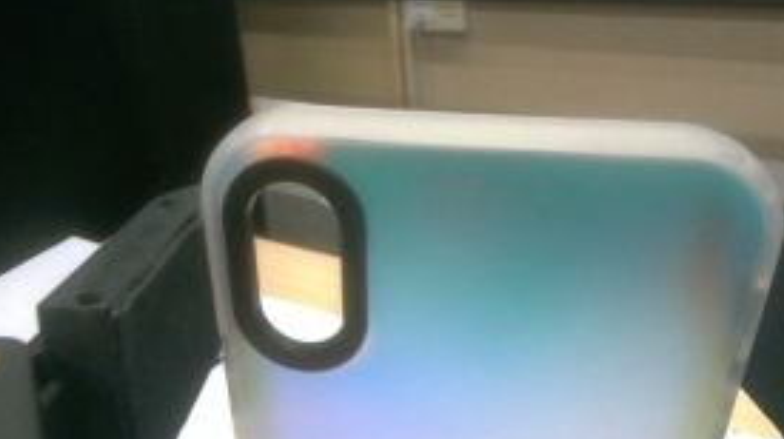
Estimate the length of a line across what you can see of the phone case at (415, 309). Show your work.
True span: about 6.7 cm
Edge pixels: (218, 309), (759, 309)
Span in the image = 759 - 218 = 541 px
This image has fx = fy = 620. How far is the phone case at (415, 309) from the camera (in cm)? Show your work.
Depth = focal length * true span / span in the image = 620 * 6.7 / 541 = 7.7 cm
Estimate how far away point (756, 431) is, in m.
0.350
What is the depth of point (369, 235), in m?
0.074
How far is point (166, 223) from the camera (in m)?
0.086
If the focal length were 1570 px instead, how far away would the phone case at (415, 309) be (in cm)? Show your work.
Depth = focal length * true span / span in the image = 1570 * 6.7 / 541 = 19.4 cm
